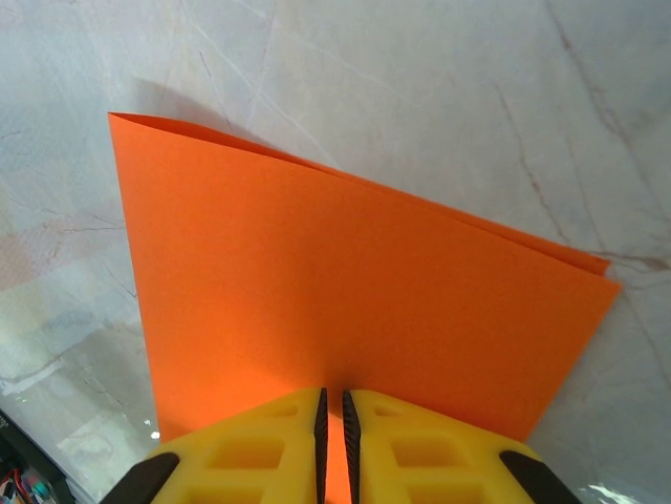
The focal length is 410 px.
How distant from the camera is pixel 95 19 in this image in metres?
0.09

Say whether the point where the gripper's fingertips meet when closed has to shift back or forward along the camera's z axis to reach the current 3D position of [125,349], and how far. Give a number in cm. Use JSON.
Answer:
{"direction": "forward", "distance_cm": 5.8}

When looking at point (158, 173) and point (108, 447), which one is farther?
point (108, 447)

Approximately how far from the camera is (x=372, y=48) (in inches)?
2.29

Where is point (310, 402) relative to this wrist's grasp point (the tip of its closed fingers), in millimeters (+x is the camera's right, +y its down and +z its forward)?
(-5, -6, -12)

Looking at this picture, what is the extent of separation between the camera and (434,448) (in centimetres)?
6.9

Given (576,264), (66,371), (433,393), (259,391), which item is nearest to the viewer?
(576,264)

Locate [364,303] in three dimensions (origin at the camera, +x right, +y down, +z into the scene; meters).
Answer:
(0.006, 0.009, 0.076)

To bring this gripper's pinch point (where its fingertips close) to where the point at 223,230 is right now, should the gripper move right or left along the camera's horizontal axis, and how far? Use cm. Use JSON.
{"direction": "left", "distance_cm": 2.4}

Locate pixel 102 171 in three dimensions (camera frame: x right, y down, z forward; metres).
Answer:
(-0.062, -0.022, 0.111)

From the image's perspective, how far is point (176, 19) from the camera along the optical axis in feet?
0.25

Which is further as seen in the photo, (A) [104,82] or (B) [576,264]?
(A) [104,82]

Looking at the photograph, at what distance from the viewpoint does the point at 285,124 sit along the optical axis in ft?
0.23

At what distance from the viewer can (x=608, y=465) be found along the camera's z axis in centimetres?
6.4

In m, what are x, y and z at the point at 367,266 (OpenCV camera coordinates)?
(0.006, 0.002, 0.072)

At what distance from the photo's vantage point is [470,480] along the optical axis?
5.6 cm

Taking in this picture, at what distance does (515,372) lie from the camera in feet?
0.21

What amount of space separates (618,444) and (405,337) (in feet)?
0.12

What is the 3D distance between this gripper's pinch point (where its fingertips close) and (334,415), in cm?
0.4

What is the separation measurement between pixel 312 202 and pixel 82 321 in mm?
138

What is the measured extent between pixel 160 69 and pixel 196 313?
59mm

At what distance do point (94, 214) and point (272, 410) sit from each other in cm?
8.5

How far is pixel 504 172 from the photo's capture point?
0.06 metres

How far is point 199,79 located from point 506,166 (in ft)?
0.19

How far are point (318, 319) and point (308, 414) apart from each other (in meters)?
0.02

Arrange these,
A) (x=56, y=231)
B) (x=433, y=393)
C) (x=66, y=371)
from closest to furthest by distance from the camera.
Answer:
(x=433, y=393)
(x=56, y=231)
(x=66, y=371)

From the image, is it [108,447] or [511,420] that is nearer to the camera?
[511,420]
